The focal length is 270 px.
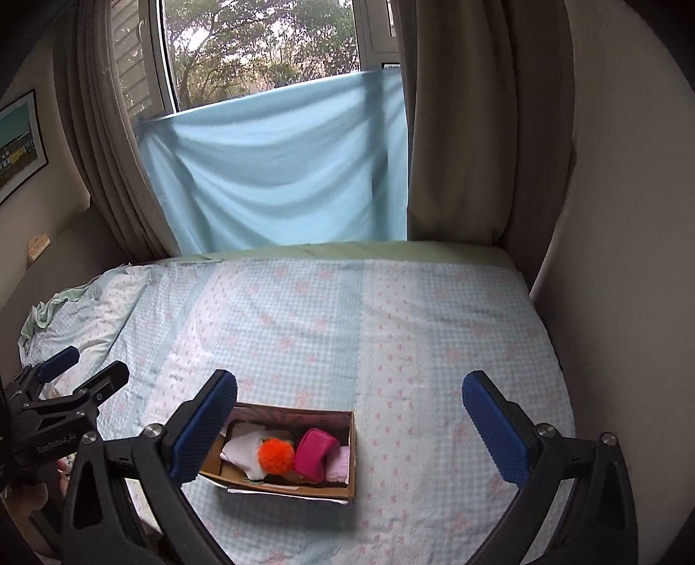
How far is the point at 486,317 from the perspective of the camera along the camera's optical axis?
0.677 metres

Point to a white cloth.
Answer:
(243,450)

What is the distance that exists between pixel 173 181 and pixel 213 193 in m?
0.259

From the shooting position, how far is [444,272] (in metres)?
0.814

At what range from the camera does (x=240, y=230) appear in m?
1.259

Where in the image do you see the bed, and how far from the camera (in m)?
(391, 321), 0.716 m

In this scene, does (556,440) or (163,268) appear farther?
(163,268)

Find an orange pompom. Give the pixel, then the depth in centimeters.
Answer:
(273, 455), 41.6 centimeters

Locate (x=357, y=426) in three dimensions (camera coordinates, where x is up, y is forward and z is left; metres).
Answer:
(-0.281, 0.535, -0.021)

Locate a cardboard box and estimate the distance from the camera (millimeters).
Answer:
(303, 487), 405 millimeters

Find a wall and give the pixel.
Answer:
[630, 217]

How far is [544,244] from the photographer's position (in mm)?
793

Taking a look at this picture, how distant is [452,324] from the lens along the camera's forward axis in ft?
2.238

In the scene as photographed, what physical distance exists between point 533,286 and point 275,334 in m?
1.020

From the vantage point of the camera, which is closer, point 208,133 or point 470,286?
point 470,286

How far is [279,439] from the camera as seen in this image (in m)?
0.458

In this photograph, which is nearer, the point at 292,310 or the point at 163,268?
the point at 292,310

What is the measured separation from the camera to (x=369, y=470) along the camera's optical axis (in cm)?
46.0

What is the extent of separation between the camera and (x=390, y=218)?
1151 mm

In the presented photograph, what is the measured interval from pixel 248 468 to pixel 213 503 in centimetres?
14.6

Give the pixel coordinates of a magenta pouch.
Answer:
(315, 455)

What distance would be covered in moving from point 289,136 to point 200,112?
446 millimetres

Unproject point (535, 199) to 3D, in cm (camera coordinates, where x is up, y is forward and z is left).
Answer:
(33.8, 70.8, -64.8)
